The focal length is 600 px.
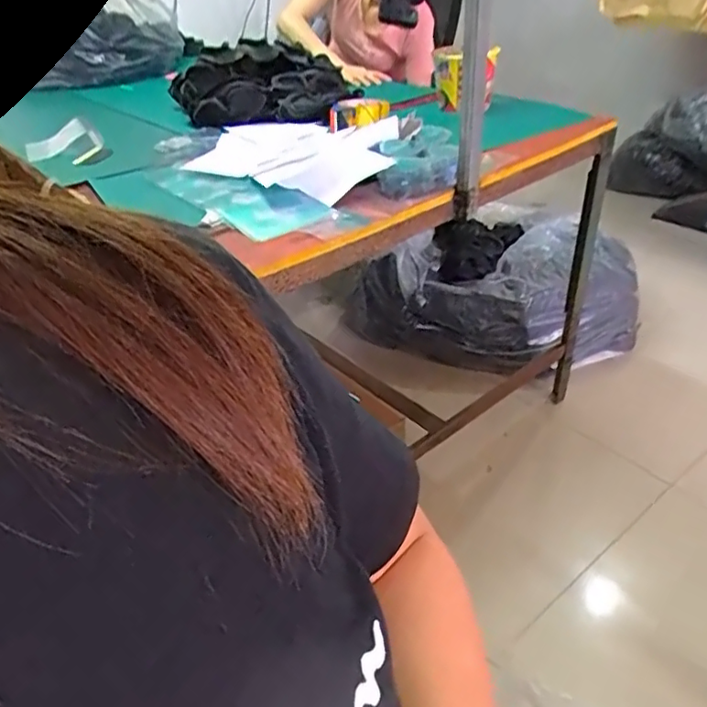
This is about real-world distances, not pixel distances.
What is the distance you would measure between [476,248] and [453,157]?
3.580 feet

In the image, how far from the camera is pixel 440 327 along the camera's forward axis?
70.85 inches

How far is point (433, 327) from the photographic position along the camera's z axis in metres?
1.810

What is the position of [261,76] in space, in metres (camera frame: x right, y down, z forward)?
(-0.211, -0.634, 1.363)

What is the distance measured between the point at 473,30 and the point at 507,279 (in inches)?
42.39

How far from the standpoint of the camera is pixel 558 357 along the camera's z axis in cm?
166.5

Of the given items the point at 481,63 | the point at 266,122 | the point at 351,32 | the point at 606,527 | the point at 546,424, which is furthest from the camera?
the point at 351,32

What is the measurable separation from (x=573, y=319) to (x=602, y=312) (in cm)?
35.2

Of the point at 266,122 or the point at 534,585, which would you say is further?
the point at 534,585

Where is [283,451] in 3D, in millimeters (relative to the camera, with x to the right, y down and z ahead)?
(-26, 36, 218)

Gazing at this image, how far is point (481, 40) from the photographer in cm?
81.1

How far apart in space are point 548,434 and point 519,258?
600 millimetres

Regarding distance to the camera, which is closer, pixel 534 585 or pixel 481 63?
pixel 481 63

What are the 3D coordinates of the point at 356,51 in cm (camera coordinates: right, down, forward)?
(1.0, -96.0, 189.4)

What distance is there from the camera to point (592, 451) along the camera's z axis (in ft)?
5.280

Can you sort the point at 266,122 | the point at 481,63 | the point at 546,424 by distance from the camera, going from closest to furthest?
the point at 481,63, the point at 266,122, the point at 546,424

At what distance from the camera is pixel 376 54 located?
1.897 metres

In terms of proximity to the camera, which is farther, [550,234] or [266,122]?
[550,234]

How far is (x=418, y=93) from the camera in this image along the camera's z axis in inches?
61.19

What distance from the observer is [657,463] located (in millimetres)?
1590

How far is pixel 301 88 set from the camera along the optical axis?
4.470ft

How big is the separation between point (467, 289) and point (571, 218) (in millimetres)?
425

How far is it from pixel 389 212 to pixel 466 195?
142mm
